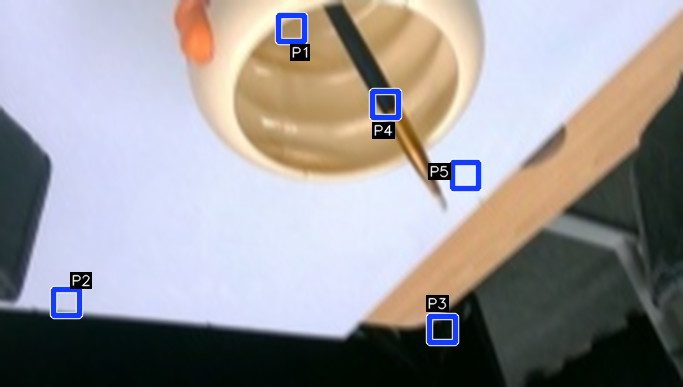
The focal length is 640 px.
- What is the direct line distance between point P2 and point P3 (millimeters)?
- The estimated distance from point P3 to point P2 is 1133 millimeters.
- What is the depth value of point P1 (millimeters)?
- From the viewpoint of this photo, point P1 is 286 millimeters away.
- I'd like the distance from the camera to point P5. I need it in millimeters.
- The scene depth at point P5 is 435 millimeters.
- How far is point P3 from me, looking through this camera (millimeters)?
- Seen from the camera, point P3 lies at a depth of 1486 millimeters.
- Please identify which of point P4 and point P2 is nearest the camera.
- Of point P4 and point P2, the camera is closer to point P4.
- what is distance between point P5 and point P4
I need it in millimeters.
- The Euclidean distance from point P5 to point P4 measures 210 millimeters.
